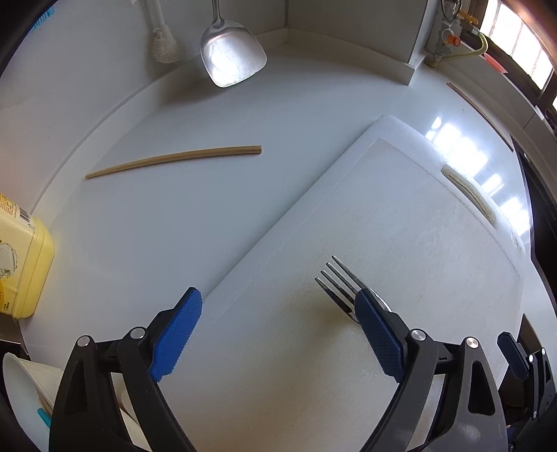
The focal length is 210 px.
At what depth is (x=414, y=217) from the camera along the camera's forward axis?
147 millimetres

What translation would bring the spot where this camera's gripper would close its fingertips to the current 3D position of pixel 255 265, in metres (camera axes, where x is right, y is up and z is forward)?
(-0.015, 0.014, 0.004)

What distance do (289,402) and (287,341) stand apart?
43 mm

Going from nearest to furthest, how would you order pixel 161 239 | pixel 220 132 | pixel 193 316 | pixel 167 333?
1. pixel 167 333
2. pixel 193 316
3. pixel 161 239
4. pixel 220 132

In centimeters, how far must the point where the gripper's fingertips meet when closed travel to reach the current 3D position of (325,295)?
3.0

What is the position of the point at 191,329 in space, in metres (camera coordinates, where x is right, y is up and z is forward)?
(-0.044, -0.049, 0.093)

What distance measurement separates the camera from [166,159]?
0.604 ft

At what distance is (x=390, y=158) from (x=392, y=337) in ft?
0.53

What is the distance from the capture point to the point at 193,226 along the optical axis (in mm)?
157

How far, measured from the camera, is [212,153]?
18.3 centimetres

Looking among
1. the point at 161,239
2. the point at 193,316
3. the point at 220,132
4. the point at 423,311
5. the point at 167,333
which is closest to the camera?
the point at 167,333

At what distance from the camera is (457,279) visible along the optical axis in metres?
0.13

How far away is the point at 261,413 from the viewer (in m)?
0.10

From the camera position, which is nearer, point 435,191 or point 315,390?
point 315,390

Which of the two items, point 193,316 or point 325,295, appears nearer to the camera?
point 193,316

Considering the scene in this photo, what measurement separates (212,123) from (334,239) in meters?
0.18

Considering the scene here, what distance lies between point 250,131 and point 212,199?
8.6cm

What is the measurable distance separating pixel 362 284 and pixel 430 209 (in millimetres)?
96

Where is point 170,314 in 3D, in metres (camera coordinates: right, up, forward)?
(-0.049, -0.037, 0.082)

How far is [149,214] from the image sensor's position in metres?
0.16

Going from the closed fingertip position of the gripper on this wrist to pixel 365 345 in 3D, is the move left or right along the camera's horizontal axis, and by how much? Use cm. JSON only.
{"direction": "right", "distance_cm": 5.5}

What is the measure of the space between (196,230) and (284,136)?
0.400ft

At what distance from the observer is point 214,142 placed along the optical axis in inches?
7.59

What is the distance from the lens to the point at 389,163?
0.17 metres

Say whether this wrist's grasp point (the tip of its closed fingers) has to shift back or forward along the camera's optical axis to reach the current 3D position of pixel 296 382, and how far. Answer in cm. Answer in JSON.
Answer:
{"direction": "back", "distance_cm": 2.5}

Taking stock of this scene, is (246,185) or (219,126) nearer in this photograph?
(246,185)

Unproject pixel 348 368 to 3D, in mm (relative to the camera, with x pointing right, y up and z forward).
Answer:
(44, -85, 108)
